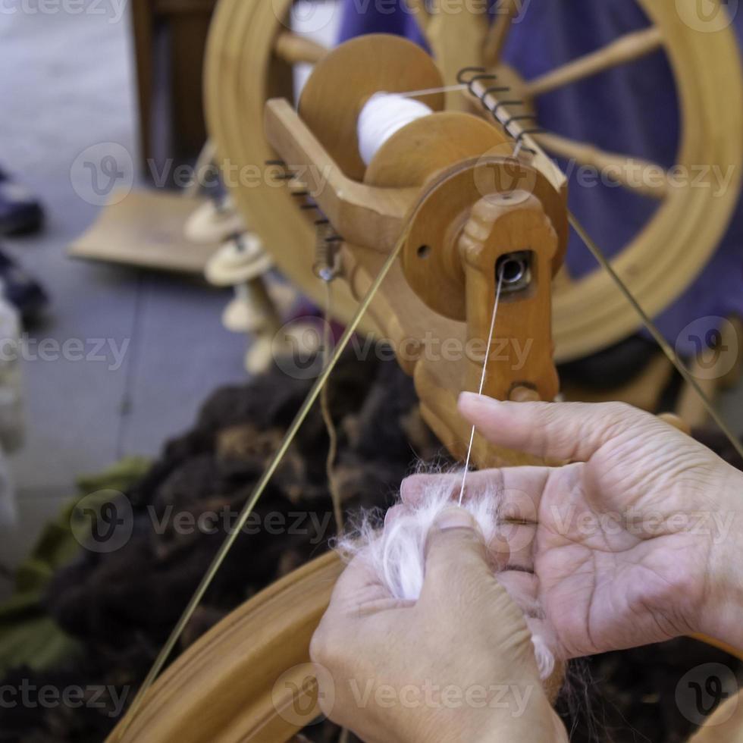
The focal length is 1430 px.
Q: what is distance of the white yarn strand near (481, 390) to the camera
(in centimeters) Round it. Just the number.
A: 63
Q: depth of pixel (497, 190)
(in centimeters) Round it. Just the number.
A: 61
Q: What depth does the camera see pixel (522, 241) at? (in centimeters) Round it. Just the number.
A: 60
